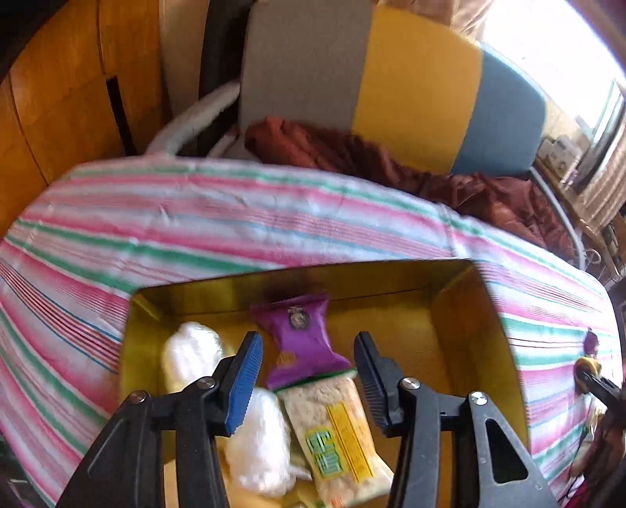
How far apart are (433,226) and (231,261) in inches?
9.01

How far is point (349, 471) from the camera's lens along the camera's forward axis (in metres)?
0.11

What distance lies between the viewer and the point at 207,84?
0.60 meters

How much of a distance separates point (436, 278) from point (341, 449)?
0.509 feet

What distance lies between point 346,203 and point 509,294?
235mm

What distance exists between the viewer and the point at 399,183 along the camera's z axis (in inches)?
12.60

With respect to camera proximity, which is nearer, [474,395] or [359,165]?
[474,395]

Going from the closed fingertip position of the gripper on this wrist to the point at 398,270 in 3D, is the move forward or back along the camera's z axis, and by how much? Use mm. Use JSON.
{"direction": "forward", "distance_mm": 41}

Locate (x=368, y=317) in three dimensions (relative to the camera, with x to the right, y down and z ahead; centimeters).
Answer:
(4.9, 3.6, 19.0)

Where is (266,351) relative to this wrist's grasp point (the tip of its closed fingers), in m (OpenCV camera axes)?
(-0.031, 0.024, 0.039)

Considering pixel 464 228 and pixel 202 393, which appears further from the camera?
pixel 464 228

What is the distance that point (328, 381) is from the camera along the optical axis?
143 mm

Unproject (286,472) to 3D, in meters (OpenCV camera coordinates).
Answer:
(-0.013, 0.119, 0.106)

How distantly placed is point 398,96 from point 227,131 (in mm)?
588

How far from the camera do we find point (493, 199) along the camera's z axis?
279 mm

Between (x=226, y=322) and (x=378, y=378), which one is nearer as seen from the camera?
(x=378, y=378)

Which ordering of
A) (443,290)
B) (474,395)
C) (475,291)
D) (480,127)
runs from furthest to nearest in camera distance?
(480,127), (443,290), (475,291), (474,395)

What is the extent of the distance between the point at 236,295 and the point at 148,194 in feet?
0.71

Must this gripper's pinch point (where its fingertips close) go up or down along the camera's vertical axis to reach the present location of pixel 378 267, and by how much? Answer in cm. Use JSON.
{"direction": "up", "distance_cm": 3.9}

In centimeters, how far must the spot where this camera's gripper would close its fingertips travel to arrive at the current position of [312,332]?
1.7

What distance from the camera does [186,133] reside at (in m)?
0.41

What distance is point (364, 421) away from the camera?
0.13 meters

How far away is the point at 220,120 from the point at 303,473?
884mm

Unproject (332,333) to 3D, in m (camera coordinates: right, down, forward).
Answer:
(0.019, 0.047, 0.181)

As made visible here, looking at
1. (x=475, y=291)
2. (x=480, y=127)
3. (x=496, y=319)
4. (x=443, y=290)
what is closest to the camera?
(x=496, y=319)

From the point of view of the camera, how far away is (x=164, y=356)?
0.12m

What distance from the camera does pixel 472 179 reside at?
29.1 centimetres
